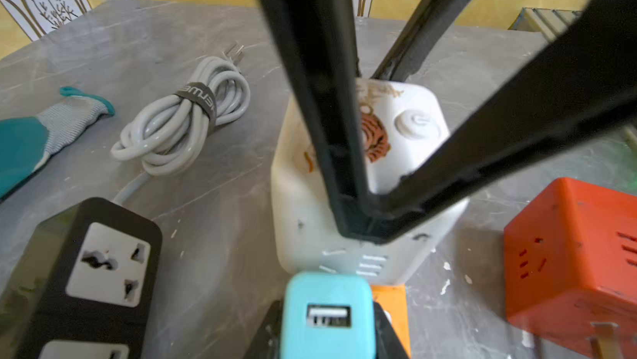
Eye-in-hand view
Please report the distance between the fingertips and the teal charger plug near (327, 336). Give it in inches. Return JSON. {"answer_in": 1.0}
